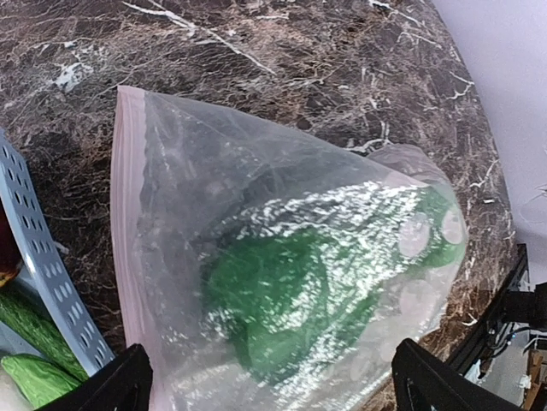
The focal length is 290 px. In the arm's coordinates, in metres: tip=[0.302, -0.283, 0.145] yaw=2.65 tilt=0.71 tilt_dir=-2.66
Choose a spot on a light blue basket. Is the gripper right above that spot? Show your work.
Light blue basket: pixel (90, 347)
Where the gripper would land: (196, 302)
Gap right in the image ≈ -0.076 m
Gap up in the image ≈ -0.018 m
Image right, in the arm's axes = (cos(yaw), sin(yaw)) = (cos(2.65), sin(2.65)) = (-0.882, 0.472)
Image up, in the arm's axes = (-sin(yaw), cos(yaw)) = (-0.472, -0.882)
Move = gap right × image right + gap up × image up = -0.076 × (-0.882, 0.472) + (-0.018) × (-0.472, -0.882) = (0.076, -0.020) m
Target = tip + move = (0.302, -0.283) + (0.076, -0.020) = (0.378, -0.303) m
Distance to move = √(0.076² + (-0.020)²) = 0.079 m
Lined up (within 0.02 m)? 0.079 ≥ 0.02, so no
